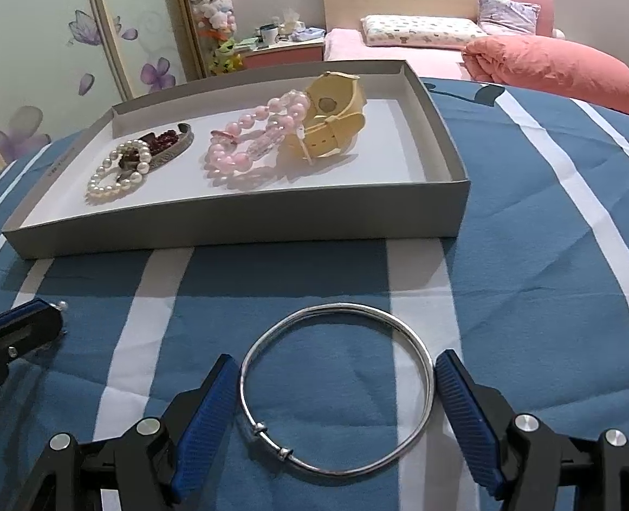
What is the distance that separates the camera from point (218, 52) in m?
1.723

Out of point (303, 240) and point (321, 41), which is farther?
point (321, 41)

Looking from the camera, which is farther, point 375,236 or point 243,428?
point 375,236

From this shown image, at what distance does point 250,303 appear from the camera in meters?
0.149

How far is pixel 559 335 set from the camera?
11.4 cm

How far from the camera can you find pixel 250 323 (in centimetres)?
14.1

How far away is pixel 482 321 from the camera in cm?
12.6

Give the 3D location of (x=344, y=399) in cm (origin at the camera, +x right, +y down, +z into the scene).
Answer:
(1.1, 5.2, 11.4)

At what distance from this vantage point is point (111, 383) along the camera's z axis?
12.7cm

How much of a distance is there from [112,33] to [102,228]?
1.541 m

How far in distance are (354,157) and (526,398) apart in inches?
6.84

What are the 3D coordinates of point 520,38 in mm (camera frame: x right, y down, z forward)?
(715, -795, 837)

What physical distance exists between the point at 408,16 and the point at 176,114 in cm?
186.4

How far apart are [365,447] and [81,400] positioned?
0.134 m

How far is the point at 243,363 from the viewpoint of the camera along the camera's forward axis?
12.8 centimetres

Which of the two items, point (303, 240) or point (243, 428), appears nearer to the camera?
point (243, 428)

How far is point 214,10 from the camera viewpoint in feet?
4.975

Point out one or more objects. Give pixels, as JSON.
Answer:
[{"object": "silver bangle", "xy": [337, 388]}]
